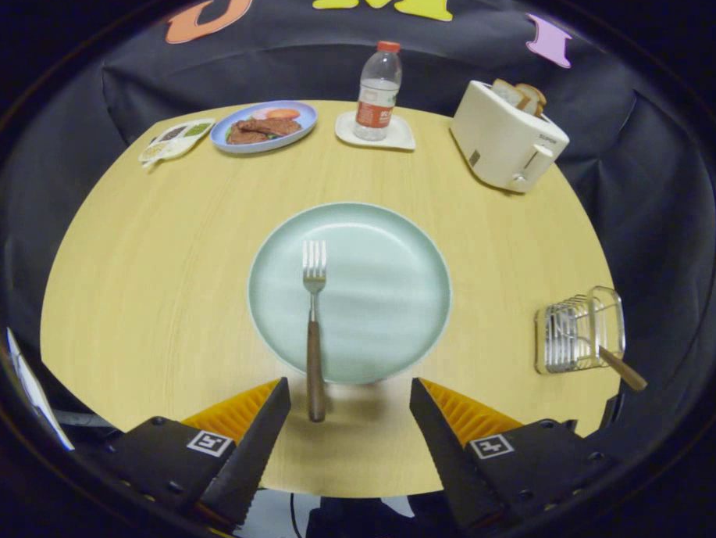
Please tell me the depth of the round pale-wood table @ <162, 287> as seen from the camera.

~23.9 cm.

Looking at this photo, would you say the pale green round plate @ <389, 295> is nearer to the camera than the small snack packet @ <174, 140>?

Yes.

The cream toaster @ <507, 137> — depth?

~26.9 cm.

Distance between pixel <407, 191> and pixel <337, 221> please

~13.0 cm.

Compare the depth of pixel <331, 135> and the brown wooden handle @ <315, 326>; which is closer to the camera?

The brown wooden handle @ <315, 326>.

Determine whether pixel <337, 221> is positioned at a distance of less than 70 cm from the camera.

Yes.

